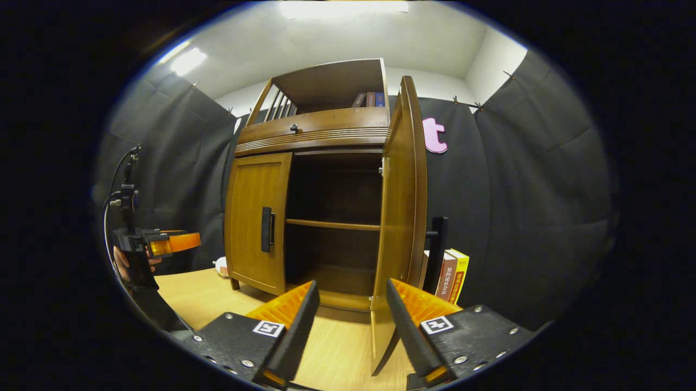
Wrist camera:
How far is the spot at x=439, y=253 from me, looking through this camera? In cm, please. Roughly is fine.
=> 15
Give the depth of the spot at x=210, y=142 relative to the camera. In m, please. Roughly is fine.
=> 0.89
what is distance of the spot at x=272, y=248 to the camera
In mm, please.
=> 464
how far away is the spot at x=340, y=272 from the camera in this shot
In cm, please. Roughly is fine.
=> 71
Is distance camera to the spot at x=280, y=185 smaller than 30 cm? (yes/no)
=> No
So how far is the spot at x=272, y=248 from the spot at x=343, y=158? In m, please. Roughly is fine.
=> 0.38
